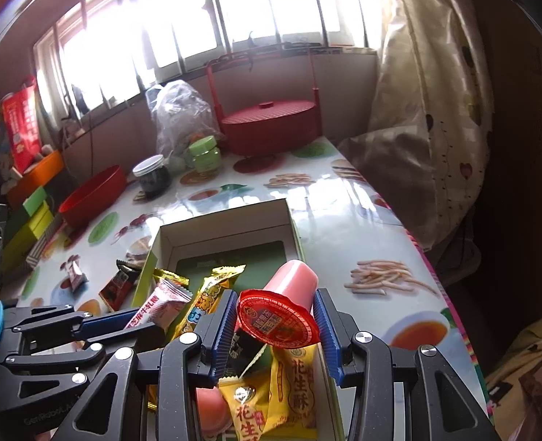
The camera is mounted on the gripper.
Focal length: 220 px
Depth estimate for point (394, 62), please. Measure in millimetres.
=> 448
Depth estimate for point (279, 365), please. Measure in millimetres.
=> 109
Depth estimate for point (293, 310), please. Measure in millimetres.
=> 94
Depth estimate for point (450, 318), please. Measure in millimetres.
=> 123
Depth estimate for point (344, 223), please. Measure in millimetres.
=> 232
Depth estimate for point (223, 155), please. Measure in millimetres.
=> 478
